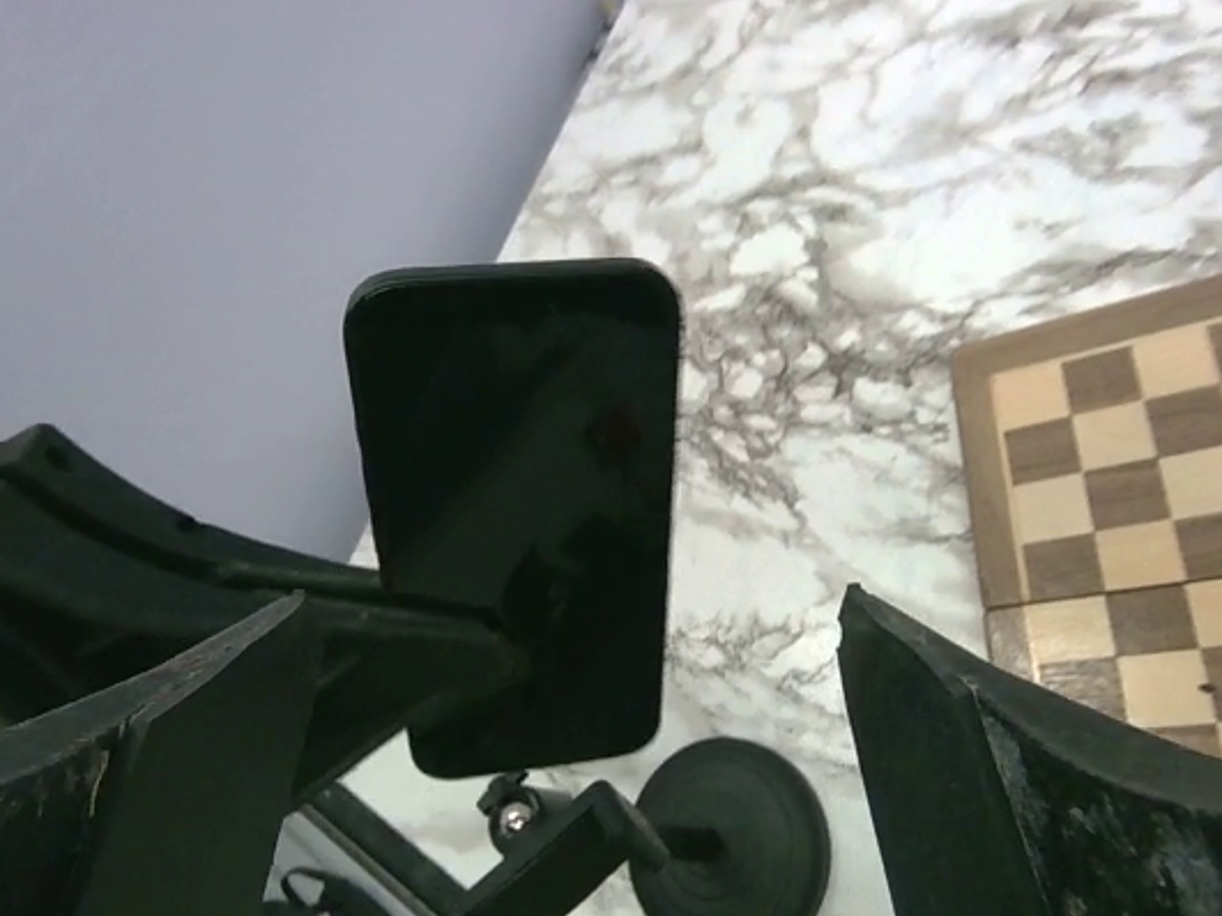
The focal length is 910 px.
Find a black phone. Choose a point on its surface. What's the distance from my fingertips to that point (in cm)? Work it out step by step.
Where the fingertips would meet: pixel (576, 622), depth ~ 14.9 cm
Black phone: pixel (512, 383), depth ~ 19.3 cm
Ahead = object depth - fingertip depth = 19.3 - 14.9 = 4.4 cm
Right of the fingertips ~ -1.6 cm
Down from the fingertips ~ -4.5 cm
Total distance = sqrt(ahead**2 + right**2 + down**2) = sqrt(4.4**2 + (-1.6)**2 + (-4.5)**2) = 6.5 cm
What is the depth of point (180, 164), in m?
0.621
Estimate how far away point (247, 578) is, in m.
0.214
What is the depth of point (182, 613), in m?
0.195
